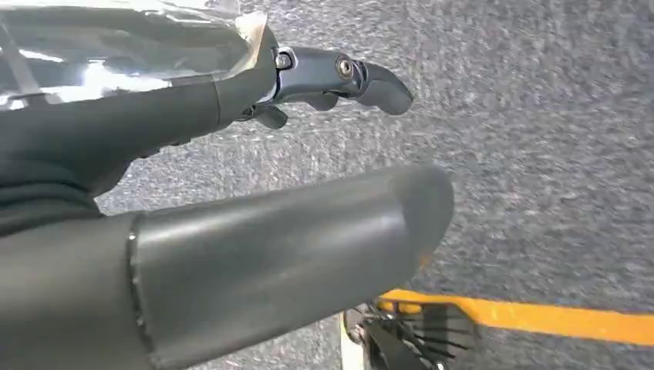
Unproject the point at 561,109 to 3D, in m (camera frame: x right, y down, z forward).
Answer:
(0.169, -0.057, 0.241)

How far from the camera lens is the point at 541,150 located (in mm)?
245

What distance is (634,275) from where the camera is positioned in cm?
22.1

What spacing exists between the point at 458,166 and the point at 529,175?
51 mm

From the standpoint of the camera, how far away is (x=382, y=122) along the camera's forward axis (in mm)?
291

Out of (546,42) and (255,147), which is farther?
(255,147)

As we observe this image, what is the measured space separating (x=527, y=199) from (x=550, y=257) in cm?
4.5

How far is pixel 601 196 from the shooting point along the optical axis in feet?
0.75

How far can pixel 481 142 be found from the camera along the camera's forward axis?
261mm

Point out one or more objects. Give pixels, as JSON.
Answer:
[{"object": "clear film", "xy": [116, 42]}]

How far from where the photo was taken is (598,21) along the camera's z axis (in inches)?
9.20

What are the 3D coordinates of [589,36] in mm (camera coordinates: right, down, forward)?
(185, -109, 236)

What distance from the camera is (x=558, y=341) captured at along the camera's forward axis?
0.23 m

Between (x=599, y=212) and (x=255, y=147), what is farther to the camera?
(x=255, y=147)

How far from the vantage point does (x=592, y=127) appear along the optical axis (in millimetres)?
233

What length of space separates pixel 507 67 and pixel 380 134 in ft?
0.37

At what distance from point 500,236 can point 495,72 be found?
0.13 metres
